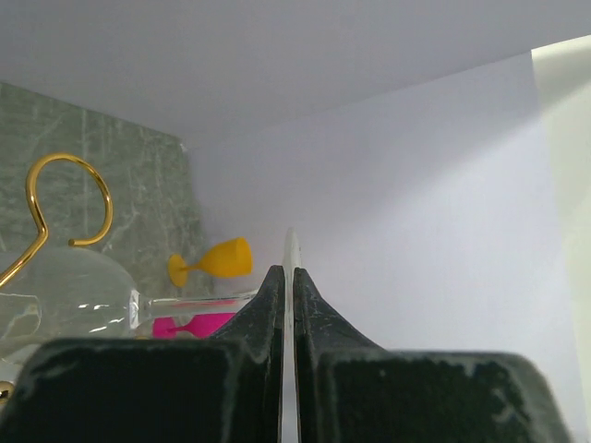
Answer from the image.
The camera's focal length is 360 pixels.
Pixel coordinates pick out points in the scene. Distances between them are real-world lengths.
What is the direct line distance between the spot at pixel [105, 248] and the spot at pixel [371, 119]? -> roughly 65.8 cm
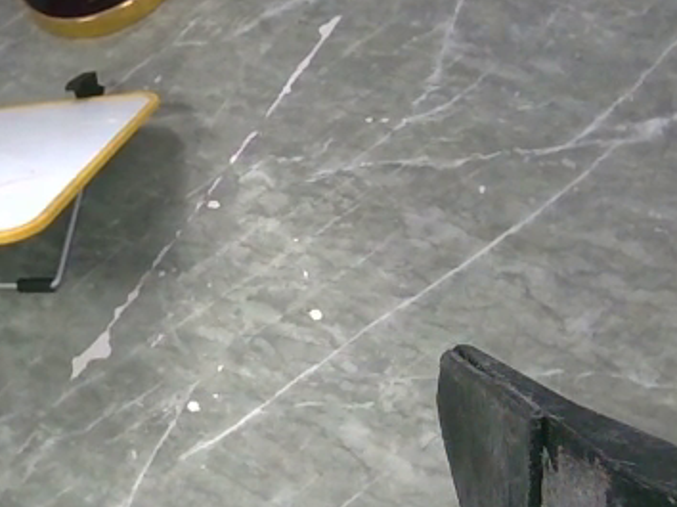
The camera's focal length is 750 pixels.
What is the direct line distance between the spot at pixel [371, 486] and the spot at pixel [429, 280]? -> roughly 12.7 cm
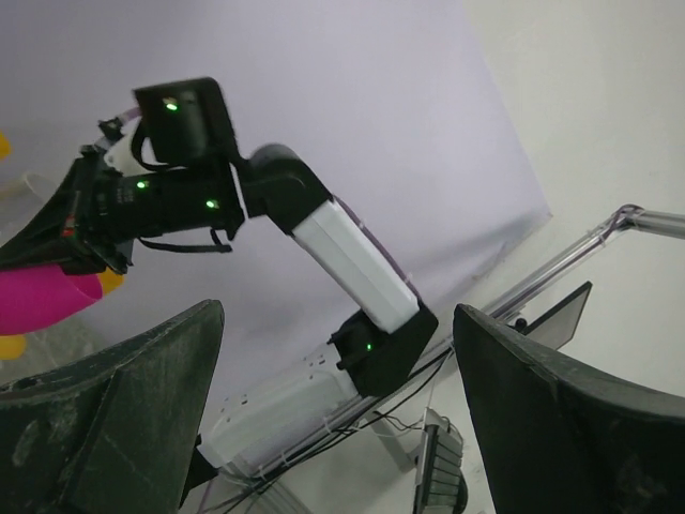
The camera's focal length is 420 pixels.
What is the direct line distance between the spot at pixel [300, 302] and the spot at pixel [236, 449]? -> roughly 34.7 cm
